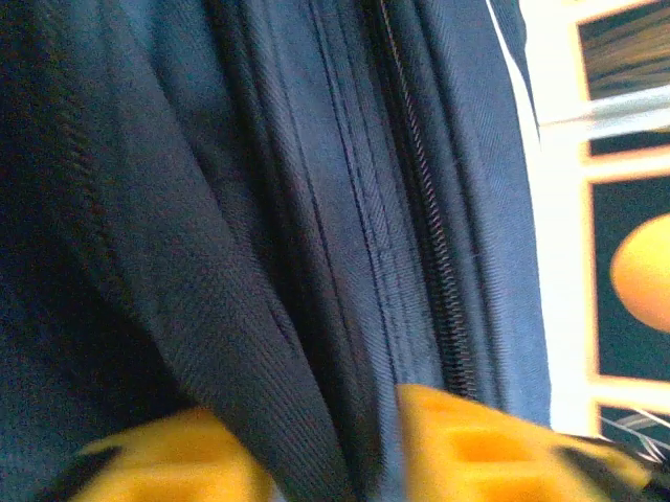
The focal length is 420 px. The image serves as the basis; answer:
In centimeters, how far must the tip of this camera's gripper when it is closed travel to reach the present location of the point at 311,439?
2.6

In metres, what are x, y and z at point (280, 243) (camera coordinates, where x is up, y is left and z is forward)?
(0.002, 0.011, 0.085)

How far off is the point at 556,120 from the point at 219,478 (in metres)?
0.794

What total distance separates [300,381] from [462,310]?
55 mm

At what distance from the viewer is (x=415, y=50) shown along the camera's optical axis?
0.104m

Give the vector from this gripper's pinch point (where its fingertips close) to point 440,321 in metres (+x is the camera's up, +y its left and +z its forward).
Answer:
(0.016, -0.027, 0.015)

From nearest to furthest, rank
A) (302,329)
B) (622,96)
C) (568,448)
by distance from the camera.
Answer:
(568,448) → (302,329) → (622,96)

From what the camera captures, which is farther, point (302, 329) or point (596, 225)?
point (596, 225)

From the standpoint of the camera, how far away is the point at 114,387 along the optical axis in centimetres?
7.8

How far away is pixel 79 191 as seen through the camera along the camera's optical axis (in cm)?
6.4

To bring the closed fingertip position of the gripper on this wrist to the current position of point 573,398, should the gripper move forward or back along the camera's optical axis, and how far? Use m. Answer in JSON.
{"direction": "forward", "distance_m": 0.543}

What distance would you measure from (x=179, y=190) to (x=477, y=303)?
0.078 m

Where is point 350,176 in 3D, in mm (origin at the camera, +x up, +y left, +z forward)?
(18, -4, 96)

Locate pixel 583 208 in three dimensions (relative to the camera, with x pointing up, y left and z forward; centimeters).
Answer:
(7.4, -41.2, 67.5)

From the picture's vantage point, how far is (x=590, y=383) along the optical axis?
0.629 metres

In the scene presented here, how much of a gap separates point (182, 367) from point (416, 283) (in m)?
0.062

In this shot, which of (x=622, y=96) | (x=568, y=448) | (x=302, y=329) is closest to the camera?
(x=568, y=448)

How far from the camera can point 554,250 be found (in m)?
0.687

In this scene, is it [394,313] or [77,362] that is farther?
[394,313]

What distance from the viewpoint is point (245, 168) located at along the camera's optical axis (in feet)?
0.275

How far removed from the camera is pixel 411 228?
108 mm

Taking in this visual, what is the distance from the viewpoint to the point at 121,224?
64 mm

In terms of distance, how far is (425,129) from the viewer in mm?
106

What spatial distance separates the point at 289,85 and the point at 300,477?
74 millimetres

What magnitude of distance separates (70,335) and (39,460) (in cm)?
2.2

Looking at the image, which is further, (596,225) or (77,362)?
(596,225)

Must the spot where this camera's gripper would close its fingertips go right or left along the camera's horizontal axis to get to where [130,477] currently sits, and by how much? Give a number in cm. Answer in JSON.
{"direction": "left", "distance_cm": 2.9}
